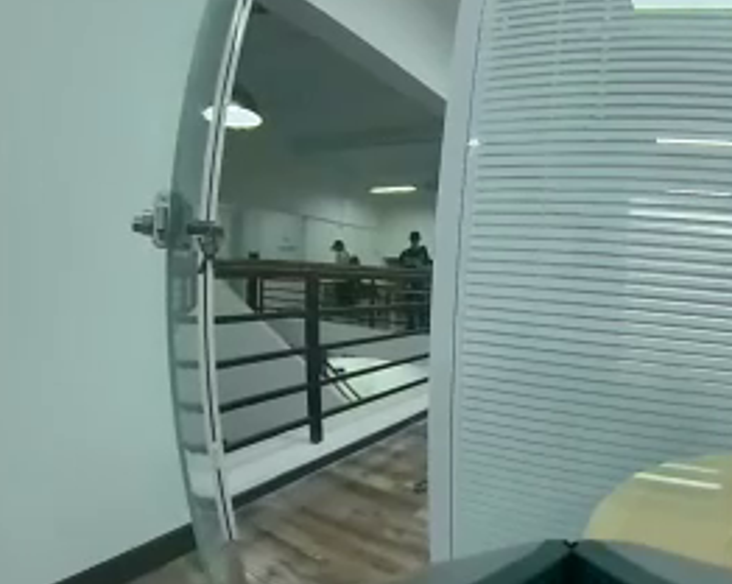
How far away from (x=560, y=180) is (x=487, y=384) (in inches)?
16.40

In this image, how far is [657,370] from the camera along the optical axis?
1.905 ft

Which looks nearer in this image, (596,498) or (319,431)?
(596,498)

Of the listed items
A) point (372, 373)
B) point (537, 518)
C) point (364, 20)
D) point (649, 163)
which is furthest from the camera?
point (372, 373)

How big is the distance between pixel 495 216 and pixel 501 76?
0.286m

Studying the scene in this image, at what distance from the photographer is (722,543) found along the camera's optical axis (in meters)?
0.258

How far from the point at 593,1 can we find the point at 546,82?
0.196 metres

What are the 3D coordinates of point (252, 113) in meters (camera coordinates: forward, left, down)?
(3.516, 0.966, -1.415)

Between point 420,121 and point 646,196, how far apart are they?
3.841 metres

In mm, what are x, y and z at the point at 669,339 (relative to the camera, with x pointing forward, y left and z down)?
(570, -493, 78)

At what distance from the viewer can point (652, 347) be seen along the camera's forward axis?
0.588 metres

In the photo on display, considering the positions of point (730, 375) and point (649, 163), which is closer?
point (730, 375)

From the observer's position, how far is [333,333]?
9.656ft

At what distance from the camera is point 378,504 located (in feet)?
6.031

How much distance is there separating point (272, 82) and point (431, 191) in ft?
5.896

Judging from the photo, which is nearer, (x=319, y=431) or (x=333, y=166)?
(x=319, y=431)

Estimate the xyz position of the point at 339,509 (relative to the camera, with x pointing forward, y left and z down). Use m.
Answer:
(1.796, 0.164, 0.936)

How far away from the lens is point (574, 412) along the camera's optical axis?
67.9 centimetres

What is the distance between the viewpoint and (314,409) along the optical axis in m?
2.234

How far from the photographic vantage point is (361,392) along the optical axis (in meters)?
2.892

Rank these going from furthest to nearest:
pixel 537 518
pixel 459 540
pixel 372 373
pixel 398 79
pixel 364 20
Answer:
pixel 372 373, pixel 398 79, pixel 364 20, pixel 459 540, pixel 537 518

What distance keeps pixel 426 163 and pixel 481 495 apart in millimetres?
3745

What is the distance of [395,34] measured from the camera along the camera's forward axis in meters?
2.272
